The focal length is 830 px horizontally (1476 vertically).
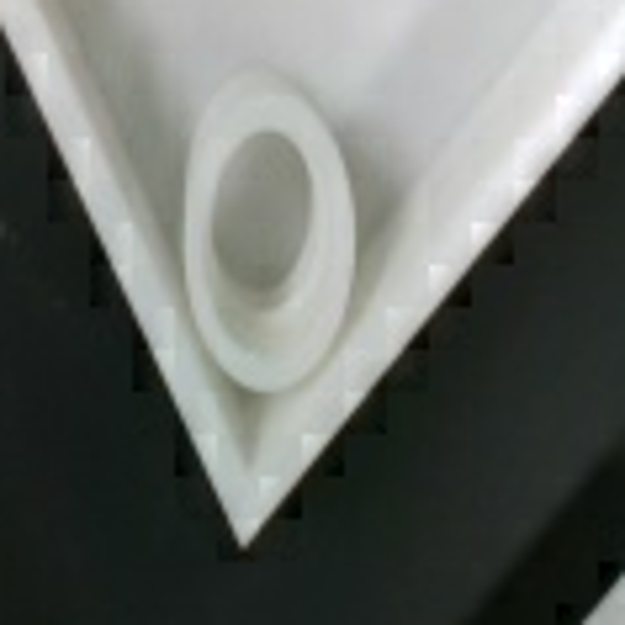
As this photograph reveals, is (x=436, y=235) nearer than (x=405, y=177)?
Yes

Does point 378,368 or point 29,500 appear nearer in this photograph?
point 378,368

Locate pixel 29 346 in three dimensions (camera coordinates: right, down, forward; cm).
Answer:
(-6.4, 0.4, 18.3)

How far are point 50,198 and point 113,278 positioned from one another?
0.055 ft

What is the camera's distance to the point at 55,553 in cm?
19.1

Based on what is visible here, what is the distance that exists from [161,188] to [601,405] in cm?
10.6

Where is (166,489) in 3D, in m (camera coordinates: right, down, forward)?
(-0.034, 0.023, 0.192)

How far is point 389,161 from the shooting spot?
18.5 centimetres

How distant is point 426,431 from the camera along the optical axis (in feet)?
0.65

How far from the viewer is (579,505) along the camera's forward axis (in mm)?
207

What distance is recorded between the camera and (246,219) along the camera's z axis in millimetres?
181

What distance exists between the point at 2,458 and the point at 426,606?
103mm

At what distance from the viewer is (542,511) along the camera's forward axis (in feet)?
0.68

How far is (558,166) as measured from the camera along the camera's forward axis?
0.19m

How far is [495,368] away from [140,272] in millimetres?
88

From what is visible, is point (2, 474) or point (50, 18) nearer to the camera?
point (50, 18)

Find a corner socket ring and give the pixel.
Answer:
(272,235)

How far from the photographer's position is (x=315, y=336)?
0.529ft
